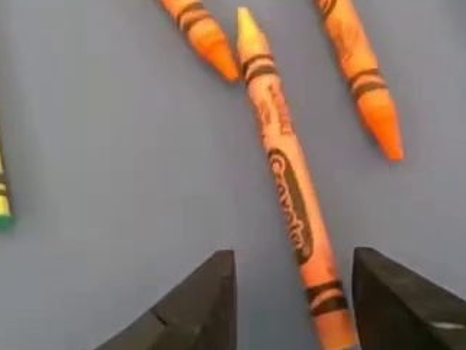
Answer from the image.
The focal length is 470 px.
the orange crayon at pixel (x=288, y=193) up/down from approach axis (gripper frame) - 1.6 cm up
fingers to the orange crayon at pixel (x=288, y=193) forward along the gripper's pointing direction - 1.3 cm
